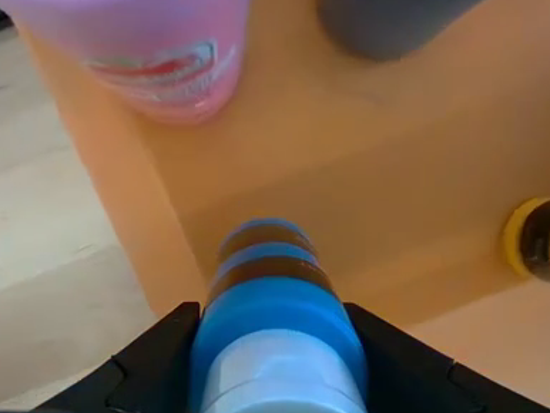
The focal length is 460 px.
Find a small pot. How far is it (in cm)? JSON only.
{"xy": [277, 366], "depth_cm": 6.9}
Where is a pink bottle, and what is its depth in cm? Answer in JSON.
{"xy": [147, 39], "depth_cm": 7.1}
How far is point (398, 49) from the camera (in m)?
0.172
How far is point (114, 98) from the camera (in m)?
0.190
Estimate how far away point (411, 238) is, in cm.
19.5
